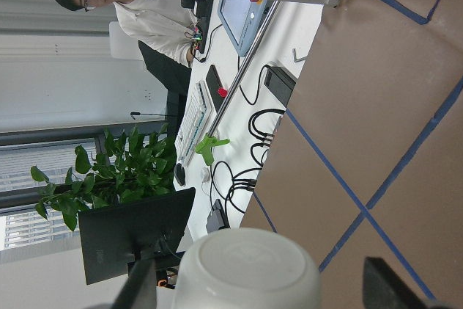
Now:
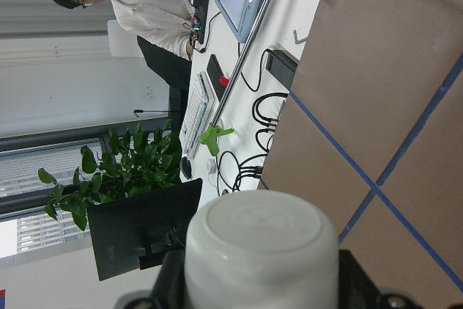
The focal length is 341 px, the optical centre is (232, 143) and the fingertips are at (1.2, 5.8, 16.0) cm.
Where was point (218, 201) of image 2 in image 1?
[211, 237]
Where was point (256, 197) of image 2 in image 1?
[246, 235]
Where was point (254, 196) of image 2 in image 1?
[244, 234]
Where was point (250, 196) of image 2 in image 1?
[240, 233]
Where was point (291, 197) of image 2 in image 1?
[278, 236]
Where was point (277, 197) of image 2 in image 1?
[265, 237]
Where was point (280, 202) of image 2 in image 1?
[269, 241]
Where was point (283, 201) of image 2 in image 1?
[271, 240]
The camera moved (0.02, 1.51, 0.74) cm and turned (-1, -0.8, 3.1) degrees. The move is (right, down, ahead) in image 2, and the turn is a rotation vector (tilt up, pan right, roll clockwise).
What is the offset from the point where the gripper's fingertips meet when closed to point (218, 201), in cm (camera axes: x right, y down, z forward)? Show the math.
In image 1: (211, 237)
Lens distortion: small
Corrected for the turn = (211, 237) rotated by (1, 0.8, -3.1) degrees = (221, 231)
Parallax in y = 231 - 201 = 30 px
Pixels from centre = 231 - 143 = 88 px
Depth = (focal length · move down - pixels from centre · move ahead) / parallax = (341 · 1.51 - 88 · 0.74) / 30 = (514.91 - 65.12) / 30 = 449.79 / 30 = 15.0 cm
Right of the camera = (x - centre x) · depth / focal length = (218 - 232) · 15.0 / 341 = -0.6 cm
Down from the camera = (y - centre y) · depth / focal length = (201 - 143) · 15.0 / 341 = 2.6 cm
Offset = (right, down, depth) - fingertips = (-0.6, 2.6, 15.0) - (1.2, 5.8, 16.0) = (-1.8, -3.2, -1.0) cm
Between the fingers? no
